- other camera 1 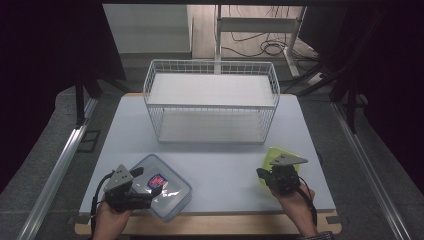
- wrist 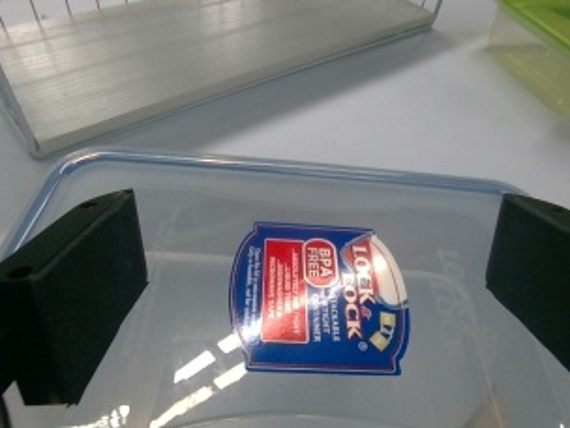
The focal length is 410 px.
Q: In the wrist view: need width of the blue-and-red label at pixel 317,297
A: 0.053m
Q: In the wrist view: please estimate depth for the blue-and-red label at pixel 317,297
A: 0.121m
